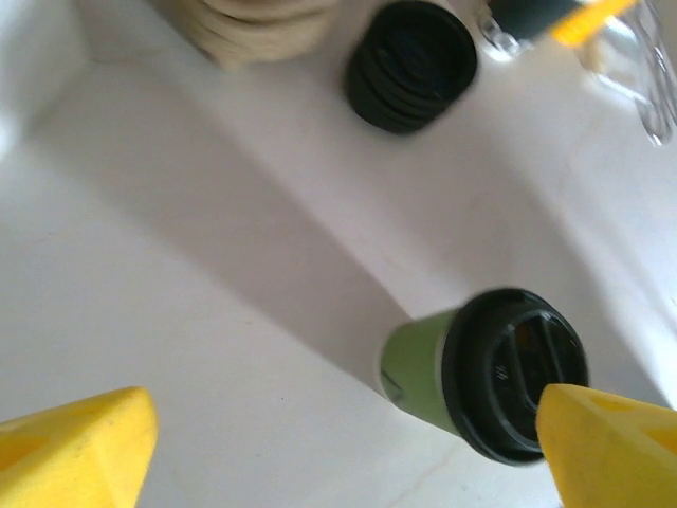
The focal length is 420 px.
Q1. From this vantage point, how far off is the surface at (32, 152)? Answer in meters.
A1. 0.246 metres

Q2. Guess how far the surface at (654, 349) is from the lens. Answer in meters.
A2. 0.422 metres

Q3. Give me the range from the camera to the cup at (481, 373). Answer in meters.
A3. 0.190 metres

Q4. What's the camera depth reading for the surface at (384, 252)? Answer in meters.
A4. 0.324 metres

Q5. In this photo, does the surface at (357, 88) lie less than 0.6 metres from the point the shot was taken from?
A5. yes

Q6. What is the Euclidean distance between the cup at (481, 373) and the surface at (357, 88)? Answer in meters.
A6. 0.222 metres

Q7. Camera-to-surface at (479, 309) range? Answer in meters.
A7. 0.211 metres

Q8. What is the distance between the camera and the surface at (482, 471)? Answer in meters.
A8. 0.316 metres

